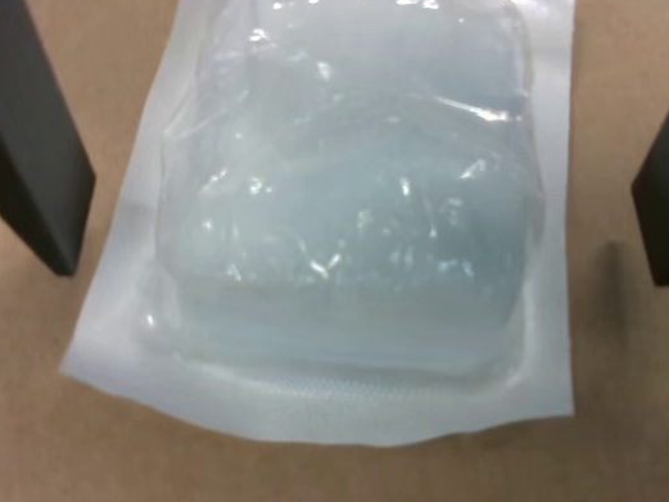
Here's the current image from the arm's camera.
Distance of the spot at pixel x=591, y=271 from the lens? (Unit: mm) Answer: It's roughly 126 millimetres from the lens.
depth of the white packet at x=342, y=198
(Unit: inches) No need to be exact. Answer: Approximately 4 inches.
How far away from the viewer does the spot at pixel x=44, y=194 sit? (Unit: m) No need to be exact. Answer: I'd estimate 0.10 metres.
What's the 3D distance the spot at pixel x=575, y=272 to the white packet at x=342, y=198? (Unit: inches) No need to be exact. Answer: That's roughly 2 inches.
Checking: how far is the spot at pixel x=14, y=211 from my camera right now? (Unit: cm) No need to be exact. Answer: Approximately 10 centimetres.
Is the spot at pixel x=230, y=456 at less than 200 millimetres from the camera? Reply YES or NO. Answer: YES.
